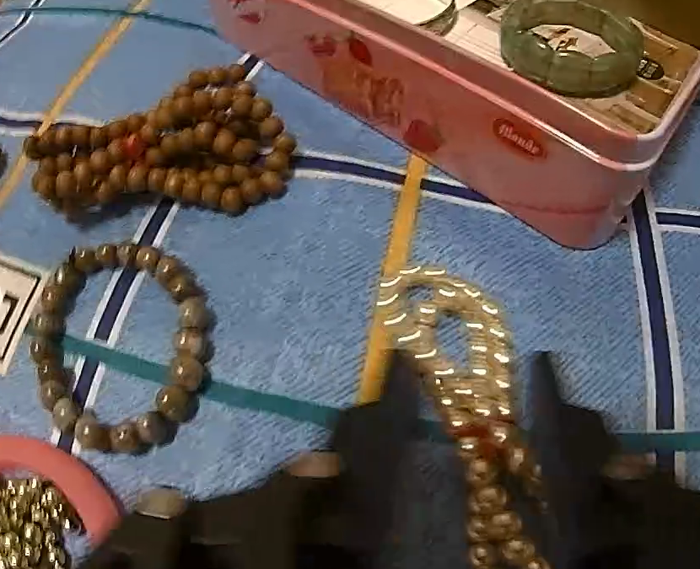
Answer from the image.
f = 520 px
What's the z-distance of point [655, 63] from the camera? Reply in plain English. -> In camera coordinates, point [655, 63] has a depth of 7.4 inches.
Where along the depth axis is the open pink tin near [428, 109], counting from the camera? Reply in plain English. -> The distance from the camera to the open pink tin near [428, 109] is 5.8 inches.
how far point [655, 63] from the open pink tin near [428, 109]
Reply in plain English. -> The actual distance between point [655, 63] and the open pink tin near [428, 109] is close to 5.0 inches.
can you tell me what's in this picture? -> a black gripper is reaching over a string of shiny gold beads on a blue patterned cloth, with brown beads, a beaded bracelet and a pink tin holding a green bangle nearby.
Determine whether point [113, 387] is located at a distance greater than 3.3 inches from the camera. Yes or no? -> yes
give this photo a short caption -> gripper over beads on blue cloth
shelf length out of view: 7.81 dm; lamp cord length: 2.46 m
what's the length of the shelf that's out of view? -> the shelf is 7.81 dm long.
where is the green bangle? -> it's in the pink tin at the top right.
